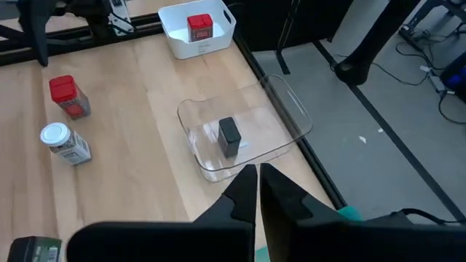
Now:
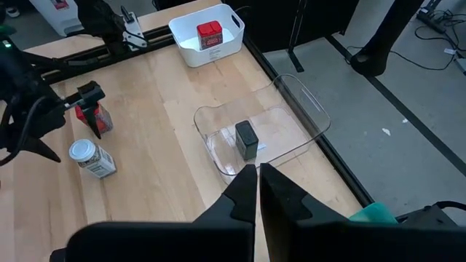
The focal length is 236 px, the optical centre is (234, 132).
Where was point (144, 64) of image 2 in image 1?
[129, 50]
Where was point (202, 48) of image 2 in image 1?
[191, 40]
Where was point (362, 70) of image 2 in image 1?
[345, 79]
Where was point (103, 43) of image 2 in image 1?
[86, 24]
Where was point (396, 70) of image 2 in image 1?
[376, 81]
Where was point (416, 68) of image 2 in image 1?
[394, 81]
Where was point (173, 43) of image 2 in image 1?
[162, 32]
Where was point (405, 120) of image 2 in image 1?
[380, 130]
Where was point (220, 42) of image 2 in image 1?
[210, 36]
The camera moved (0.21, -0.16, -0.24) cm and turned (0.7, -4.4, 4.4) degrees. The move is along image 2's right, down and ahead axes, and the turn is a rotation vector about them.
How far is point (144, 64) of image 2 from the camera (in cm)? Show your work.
In image 1: (129, 50)
Lens distortion: small
Without the rotation = (129, 50) rotated by (-0.7, 4.4, -4.4) degrees = (145, 63)
Disparity in x = 145 - 144 = 1 px, too small to triangulate
Depth by eye ≈ 71.4 cm
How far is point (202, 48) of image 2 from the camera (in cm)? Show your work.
In image 1: (191, 40)
Lens distortion: small
Without the rotation = (191, 40) rotated by (-0.7, 4.4, -4.4) degrees = (203, 47)
Disparity in x = 203 - 202 = 1 px, too small to triangulate
Depth by eye ≈ 68.7 cm
